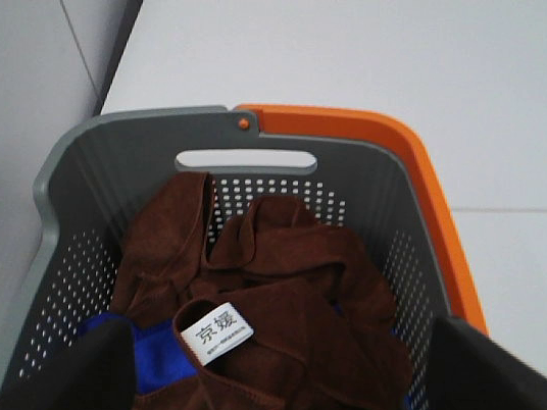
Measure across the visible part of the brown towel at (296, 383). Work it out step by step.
Actual size ≈ 16.4 cm
Opposite edges: (173, 383), (409, 383)
Apparent size = 409 - 173 = 236 px
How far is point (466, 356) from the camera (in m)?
0.100
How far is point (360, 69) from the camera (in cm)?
71.8
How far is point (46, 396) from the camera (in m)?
0.083
